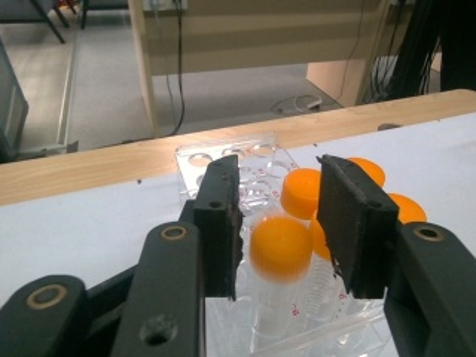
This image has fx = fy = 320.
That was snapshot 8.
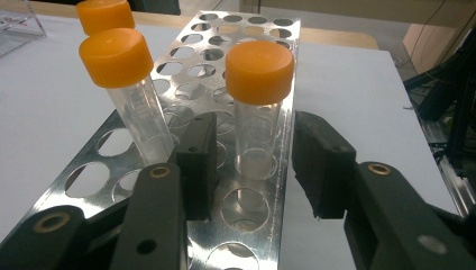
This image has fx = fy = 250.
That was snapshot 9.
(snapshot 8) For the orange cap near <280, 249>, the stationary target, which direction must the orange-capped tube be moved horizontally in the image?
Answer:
left
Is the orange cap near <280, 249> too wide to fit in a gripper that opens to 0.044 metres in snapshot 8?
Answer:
no
